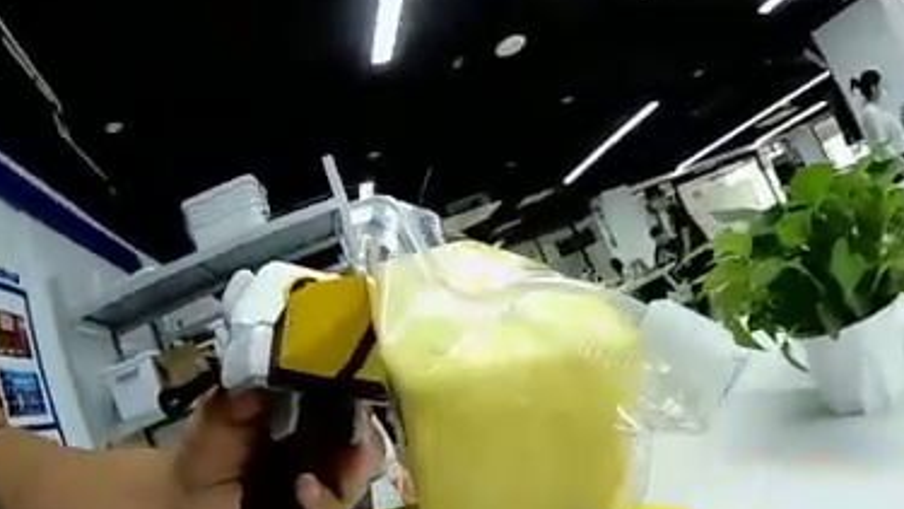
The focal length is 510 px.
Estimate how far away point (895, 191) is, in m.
0.484
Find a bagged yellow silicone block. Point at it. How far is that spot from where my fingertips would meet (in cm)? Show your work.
Where the fingertips would meet: at (567, 489), depth ≈ 12.8 cm
Bagged yellow silicone block: at (546, 478), depth ≈ 8.5 cm
Forward = object depth - fingertip depth = 8.5 - 12.8 = -4.3 cm
Right of the fingertips ≈ -0.8 cm
Down from the fingertips ≈ -2.1 cm
Straight-line distance = √(forward² + right² + down²) = √((-4.3)² + (-0.8)² + (-2.1)²) = 4.9 cm
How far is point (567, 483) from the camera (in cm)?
8.6
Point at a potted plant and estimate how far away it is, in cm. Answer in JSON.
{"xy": [813, 268], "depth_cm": 52.8}
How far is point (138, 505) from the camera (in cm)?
22.0
